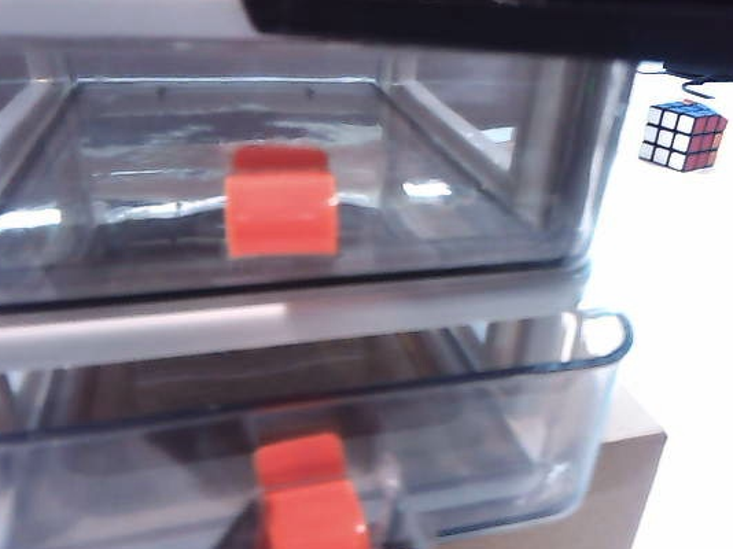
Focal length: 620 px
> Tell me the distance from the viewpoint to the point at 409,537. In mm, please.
about 85 millimeters
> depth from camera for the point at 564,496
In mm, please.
about 147 millimeters
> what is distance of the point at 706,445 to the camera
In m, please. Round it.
about 0.29 meters
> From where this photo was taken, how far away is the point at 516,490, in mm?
about 144 millimeters
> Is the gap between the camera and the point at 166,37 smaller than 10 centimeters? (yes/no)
yes
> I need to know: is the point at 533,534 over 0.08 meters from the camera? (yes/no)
yes
